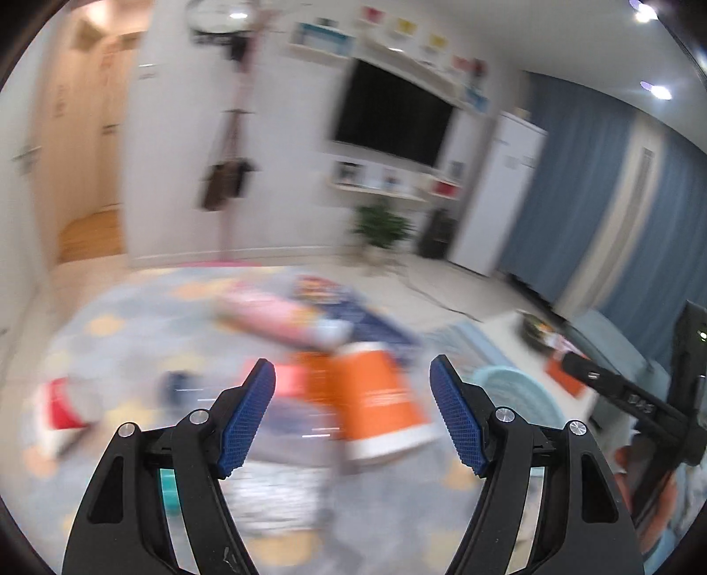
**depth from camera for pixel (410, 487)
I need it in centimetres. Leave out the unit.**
20.6

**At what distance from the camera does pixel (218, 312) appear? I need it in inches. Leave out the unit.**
13.0

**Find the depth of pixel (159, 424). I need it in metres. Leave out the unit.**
0.188

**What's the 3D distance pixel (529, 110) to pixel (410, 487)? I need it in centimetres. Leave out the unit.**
343.7

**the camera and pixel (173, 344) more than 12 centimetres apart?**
Yes.

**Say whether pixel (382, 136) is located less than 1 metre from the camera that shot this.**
No.

